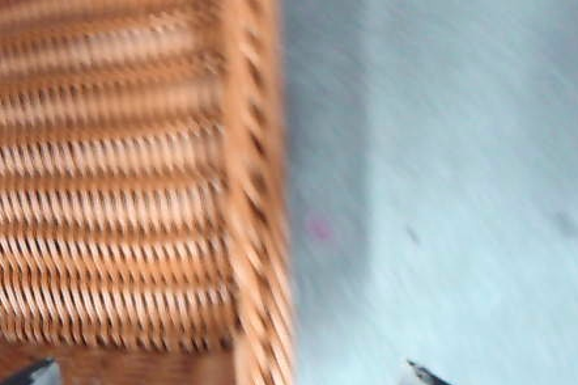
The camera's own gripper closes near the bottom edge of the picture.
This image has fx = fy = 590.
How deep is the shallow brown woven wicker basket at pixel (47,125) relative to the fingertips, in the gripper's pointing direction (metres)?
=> 0.154 metres
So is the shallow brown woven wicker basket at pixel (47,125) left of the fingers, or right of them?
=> left
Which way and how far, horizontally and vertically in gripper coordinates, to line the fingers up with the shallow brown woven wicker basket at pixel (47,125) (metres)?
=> left by 0.085 metres, up by 0.033 metres
